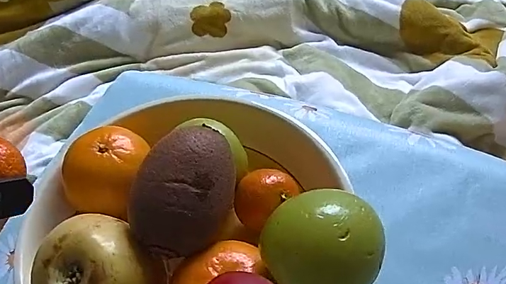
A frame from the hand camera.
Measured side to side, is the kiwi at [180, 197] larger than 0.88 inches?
yes
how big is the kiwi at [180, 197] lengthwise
2.6 inches
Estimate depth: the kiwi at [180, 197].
7.7 inches
